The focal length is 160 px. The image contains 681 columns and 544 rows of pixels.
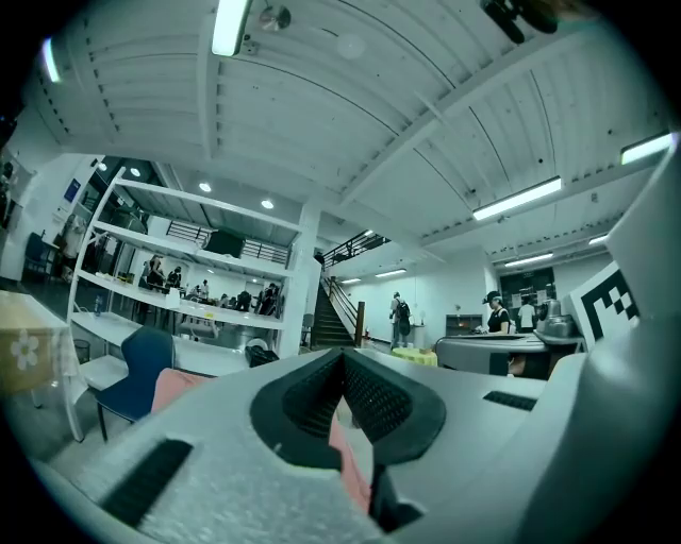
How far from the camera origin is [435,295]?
149.00 inches

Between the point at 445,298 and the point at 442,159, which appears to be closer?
the point at 442,159

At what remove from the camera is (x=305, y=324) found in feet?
10.014

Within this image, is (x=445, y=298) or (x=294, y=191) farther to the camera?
(x=445, y=298)

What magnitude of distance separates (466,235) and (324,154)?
2919 mm

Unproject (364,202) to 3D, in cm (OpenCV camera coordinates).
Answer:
(36.9, -107.3, 239.1)

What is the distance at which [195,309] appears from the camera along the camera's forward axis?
0.858m

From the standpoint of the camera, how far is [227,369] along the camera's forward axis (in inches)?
36.45

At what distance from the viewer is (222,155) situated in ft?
5.013

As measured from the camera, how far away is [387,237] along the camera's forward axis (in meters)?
2.833

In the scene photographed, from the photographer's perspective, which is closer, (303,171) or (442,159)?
(442,159)

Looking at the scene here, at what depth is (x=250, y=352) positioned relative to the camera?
115.0cm

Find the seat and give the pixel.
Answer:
(171, 386)

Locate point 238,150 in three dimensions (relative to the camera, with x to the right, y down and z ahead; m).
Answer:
(-1.271, -1.507, 1.527)

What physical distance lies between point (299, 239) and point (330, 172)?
109.8 cm

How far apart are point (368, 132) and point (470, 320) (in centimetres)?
397.2

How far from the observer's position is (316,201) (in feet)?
6.897

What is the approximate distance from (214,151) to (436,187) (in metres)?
2.894
